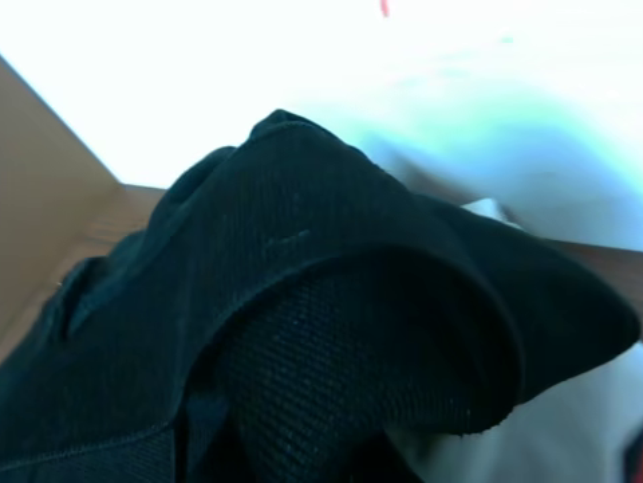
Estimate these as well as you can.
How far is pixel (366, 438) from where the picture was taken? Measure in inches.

approximately 2.6 in

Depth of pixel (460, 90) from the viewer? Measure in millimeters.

approximately 226 mm

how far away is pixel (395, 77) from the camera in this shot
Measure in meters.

approximately 0.233 m

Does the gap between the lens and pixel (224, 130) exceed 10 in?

yep

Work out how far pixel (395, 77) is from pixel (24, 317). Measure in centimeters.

approximately 40.1 cm

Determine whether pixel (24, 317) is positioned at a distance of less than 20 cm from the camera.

nope

